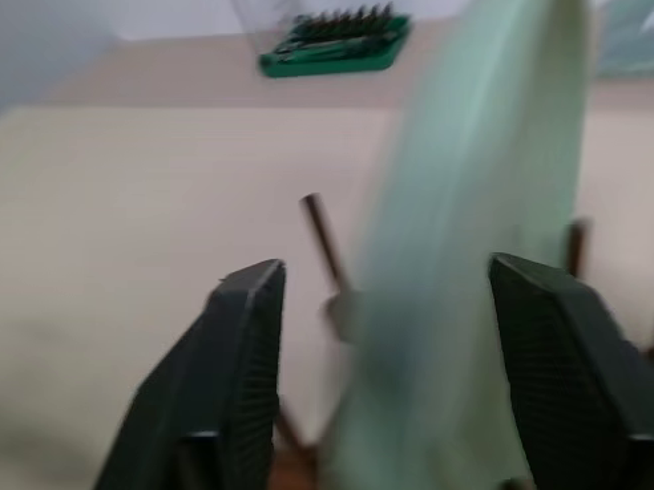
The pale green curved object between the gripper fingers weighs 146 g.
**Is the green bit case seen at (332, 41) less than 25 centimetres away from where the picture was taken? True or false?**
false

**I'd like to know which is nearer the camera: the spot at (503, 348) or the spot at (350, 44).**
the spot at (503, 348)

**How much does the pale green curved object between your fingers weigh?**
It weighs 146 g.

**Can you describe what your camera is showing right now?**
A blurry, pale green curved object rises between my two black gripper fingers, with some thin brown stick-like parts behind it. Beyond that is a light-coloured surface, with a small green case of bits near the back.

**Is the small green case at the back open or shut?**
Open.

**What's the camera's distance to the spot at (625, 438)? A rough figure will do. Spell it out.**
six centimetres

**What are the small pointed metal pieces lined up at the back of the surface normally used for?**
They look like driver bits, which are normally used for turning screws.

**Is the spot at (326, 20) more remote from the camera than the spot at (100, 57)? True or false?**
false

